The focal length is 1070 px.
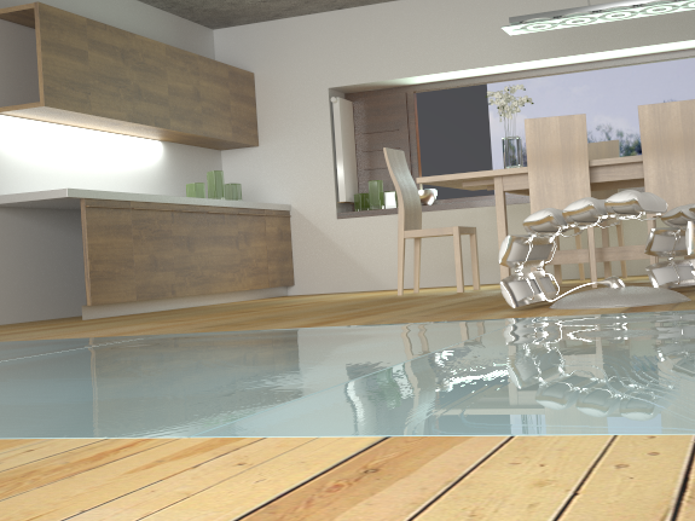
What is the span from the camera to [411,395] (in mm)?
1754

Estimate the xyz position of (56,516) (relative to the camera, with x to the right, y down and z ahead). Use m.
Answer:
(-0.28, 0.24, 1.02)

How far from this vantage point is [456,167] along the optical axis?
369 inches

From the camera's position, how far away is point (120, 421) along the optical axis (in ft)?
5.51

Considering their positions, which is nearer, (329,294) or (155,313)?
(155,313)

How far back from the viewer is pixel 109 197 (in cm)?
681

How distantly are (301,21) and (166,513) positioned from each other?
871cm

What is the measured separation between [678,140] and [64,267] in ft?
13.5

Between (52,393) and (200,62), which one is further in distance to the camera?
(200,62)

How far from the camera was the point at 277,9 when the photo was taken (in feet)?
29.8

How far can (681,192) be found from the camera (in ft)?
19.7

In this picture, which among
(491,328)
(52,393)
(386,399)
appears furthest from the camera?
(491,328)

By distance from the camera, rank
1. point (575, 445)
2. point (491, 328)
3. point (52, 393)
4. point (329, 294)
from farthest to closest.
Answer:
1. point (329, 294)
2. point (491, 328)
3. point (52, 393)
4. point (575, 445)

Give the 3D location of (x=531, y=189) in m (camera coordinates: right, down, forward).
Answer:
(1.09, -0.42, 6.35)

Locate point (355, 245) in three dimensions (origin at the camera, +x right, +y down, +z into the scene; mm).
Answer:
(73, -126, 9249)

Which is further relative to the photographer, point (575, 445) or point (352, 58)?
point (352, 58)

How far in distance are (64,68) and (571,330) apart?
485cm

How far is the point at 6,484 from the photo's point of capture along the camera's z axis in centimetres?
121

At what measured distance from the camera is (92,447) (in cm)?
143

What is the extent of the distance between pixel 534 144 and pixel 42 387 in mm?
4443

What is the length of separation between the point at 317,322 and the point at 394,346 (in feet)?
5.23

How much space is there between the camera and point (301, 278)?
372 inches

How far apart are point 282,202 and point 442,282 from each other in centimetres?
163
